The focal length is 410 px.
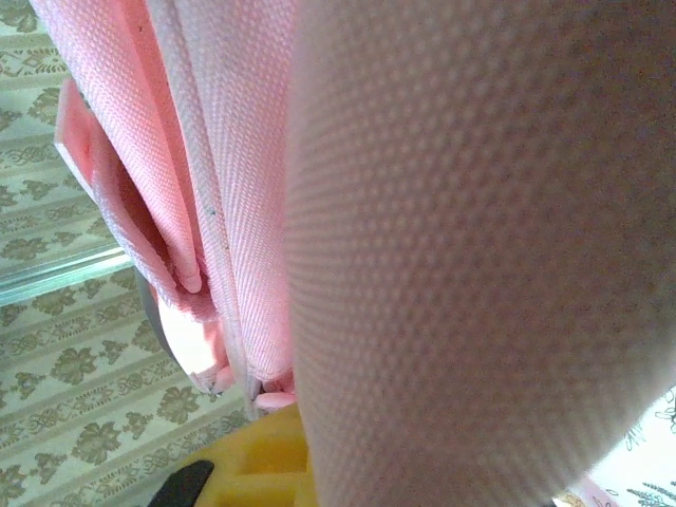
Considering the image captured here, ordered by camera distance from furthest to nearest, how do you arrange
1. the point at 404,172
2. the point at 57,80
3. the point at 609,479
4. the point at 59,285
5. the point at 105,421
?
the point at 59,285 → the point at 105,421 → the point at 57,80 → the point at 609,479 → the point at 404,172

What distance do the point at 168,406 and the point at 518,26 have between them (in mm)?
818

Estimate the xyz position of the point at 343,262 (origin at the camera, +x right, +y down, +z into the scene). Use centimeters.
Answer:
(0.0, 0.1, 6.0)

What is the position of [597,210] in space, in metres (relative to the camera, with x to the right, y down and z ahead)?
(0.031, -0.005, 0.049)

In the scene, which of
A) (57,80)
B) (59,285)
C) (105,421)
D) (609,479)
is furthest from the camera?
(59,285)

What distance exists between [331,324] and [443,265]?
0.02 metres

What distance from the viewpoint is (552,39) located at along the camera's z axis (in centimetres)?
4.6

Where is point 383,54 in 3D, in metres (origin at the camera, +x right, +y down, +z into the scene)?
(0.005, -0.025, 0.052)

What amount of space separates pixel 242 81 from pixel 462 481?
0.250ft

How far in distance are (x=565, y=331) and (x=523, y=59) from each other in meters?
0.03

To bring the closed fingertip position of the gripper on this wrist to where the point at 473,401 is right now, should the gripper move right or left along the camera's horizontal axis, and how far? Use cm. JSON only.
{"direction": "right", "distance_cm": 1.7}

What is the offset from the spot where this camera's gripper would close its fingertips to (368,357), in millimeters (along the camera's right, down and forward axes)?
(3, -20, -33)

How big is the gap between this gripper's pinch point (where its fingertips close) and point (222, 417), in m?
0.74

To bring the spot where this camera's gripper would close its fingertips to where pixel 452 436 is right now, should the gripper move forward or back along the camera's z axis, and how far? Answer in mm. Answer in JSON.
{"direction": "back", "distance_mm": 36}

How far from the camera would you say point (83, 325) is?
2.496 ft

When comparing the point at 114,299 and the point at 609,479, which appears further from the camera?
the point at 114,299

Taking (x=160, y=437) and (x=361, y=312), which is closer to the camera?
(x=361, y=312)

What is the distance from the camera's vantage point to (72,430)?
679mm

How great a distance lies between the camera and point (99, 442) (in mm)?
681

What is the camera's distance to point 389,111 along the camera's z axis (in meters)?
0.05

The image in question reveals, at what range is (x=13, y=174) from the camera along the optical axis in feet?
1.90

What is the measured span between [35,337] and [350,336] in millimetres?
876

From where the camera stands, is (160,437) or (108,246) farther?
(108,246)

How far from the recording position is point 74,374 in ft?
2.36

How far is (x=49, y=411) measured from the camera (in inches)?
26.88

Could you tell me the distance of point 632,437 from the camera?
164 mm

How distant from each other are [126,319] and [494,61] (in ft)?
2.85
